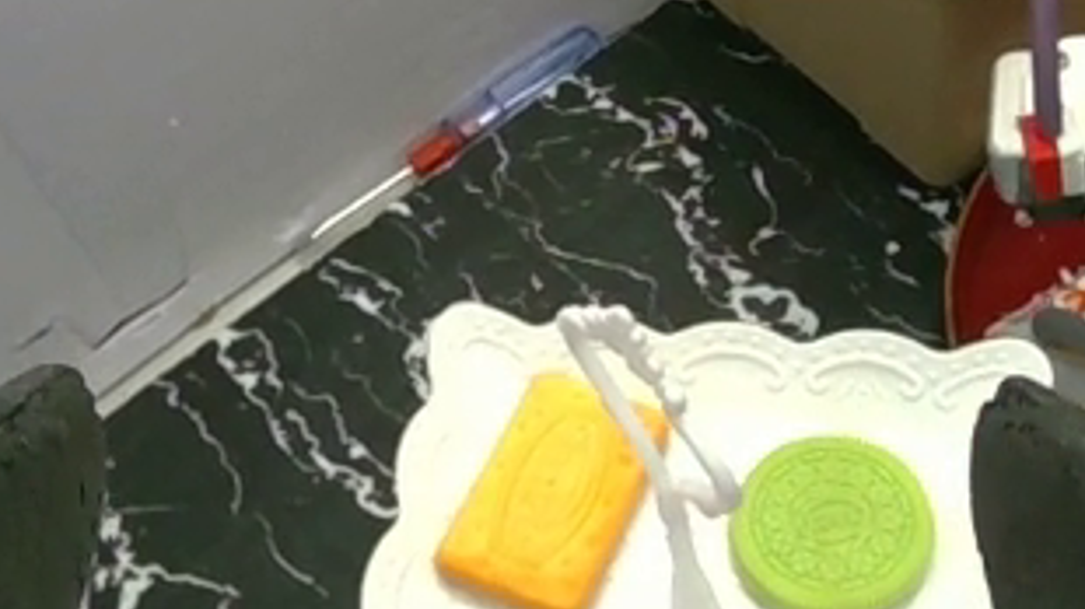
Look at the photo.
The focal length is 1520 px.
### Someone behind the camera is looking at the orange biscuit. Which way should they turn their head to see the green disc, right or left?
Right.

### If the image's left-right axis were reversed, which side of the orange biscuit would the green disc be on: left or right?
Left.

